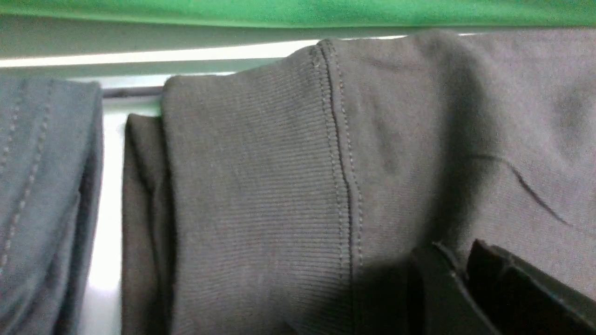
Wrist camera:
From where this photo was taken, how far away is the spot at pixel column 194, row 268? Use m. It's about 0.109 m away.
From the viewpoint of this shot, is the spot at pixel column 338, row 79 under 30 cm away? yes
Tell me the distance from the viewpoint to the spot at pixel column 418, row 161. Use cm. Approximately 13.4 cm.
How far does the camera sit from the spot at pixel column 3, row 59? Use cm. It's 12.4 cm away.
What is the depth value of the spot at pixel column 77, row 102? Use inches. Its depth is about 4.1 in.
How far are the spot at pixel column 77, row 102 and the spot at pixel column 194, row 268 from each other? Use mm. Approximately 51 mm.
